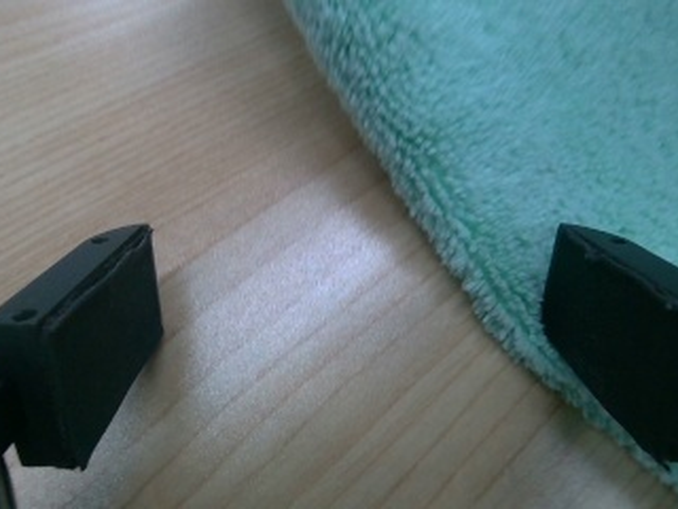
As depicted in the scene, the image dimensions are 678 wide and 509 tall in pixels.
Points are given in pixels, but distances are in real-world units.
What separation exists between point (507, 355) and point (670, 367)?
0.035m

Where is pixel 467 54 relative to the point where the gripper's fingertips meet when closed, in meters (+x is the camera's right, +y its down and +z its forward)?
(0.026, -0.052, 0.003)

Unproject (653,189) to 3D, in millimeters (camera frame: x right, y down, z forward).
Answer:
(75, -15, 112)

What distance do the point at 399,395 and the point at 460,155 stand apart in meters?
0.055

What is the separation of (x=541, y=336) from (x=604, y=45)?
0.090 m

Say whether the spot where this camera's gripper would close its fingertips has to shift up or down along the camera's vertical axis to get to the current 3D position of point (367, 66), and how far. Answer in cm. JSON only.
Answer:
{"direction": "up", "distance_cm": 4.4}

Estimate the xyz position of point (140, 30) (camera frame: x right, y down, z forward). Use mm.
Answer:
(-57, -65, 130)

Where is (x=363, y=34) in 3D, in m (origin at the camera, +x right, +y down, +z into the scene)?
(0.005, -0.048, 0.101)

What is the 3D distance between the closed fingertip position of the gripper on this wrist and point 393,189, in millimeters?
20

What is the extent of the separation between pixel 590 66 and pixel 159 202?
119mm

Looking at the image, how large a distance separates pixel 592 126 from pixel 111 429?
0.432ft

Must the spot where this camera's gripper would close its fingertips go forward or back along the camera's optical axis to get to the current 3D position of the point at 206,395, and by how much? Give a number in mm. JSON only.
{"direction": "back", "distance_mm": 18}

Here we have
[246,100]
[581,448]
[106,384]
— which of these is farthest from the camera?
[246,100]

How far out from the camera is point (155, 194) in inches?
4.36

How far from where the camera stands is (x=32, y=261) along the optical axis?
0.102 m

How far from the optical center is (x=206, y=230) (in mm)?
108

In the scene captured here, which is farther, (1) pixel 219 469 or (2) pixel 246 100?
(2) pixel 246 100

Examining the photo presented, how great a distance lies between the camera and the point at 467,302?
0.102 metres

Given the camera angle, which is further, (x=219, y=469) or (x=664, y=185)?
(x=664, y=185)

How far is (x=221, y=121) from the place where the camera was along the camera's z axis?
0.395 feet

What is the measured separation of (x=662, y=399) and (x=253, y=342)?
7.3 centimetres

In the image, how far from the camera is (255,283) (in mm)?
104

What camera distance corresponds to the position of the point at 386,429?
94 mm

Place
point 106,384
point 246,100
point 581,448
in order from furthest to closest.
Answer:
point 246,100
point 581,448
point 106,384

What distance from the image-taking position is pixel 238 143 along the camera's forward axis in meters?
0.118

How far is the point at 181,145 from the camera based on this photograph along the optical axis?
117 millimetres

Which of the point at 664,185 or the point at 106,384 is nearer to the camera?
the point at 106,384
